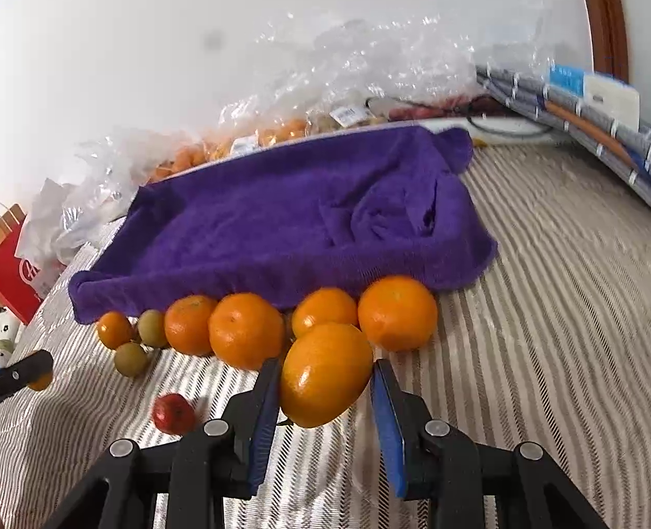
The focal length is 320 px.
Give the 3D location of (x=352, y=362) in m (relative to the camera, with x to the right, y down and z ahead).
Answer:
(0.010, 0.035, 0.109)

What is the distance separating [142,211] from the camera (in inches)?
13.32

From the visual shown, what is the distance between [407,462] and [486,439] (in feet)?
0.242

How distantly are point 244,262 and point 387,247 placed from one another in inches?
3.33

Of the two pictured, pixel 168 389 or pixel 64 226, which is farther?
pixel 64 226

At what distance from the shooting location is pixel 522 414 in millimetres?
113

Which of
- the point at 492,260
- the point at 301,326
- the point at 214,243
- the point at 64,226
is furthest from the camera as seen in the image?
the point at 64,226

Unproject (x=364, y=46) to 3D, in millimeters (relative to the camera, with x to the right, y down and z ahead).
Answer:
(57, -321, 388)

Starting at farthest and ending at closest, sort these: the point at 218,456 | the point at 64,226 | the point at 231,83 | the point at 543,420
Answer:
the point at 231,83 > the point at 64,226 > the point at 543,420 > the point at 218,456

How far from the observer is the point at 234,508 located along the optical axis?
0.363ft

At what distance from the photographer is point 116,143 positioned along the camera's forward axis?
0.350m

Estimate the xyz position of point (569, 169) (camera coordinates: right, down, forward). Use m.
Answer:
(0.254, -0.105, 0.251)

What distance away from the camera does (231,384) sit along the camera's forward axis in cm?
16.9

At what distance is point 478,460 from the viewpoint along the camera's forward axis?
0.192 ft

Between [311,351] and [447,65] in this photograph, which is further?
[447,65]

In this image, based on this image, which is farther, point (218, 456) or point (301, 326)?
point (301, 326)

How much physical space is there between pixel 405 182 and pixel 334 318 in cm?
16.5

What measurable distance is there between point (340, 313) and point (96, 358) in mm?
223

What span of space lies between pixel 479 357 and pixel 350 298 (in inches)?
2.94

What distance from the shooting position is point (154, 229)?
343 mm

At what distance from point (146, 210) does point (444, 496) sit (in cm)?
39.9

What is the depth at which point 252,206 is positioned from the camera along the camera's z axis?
31.9 cm

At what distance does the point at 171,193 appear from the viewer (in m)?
0.378
